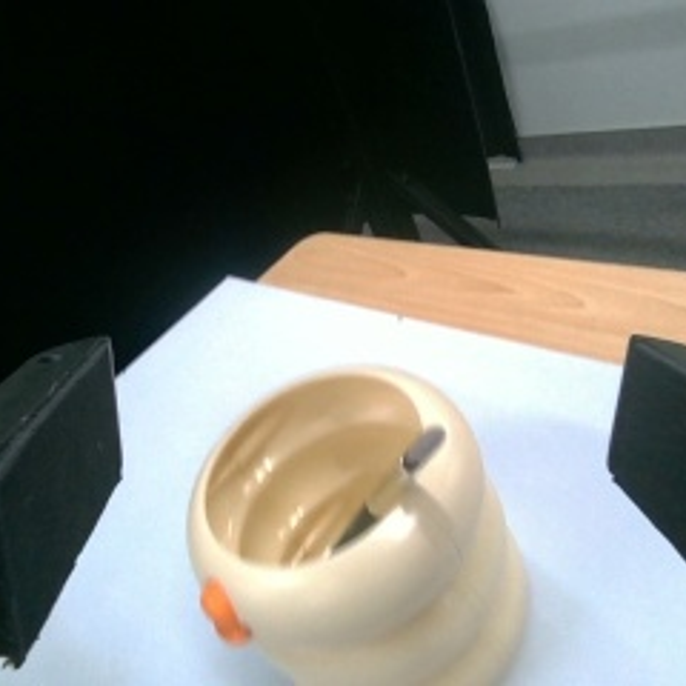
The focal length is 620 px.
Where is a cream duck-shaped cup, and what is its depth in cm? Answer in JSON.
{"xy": [353, 550], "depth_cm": 16.9}
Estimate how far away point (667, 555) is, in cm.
22.7
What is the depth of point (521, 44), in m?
1.630
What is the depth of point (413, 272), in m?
0.467
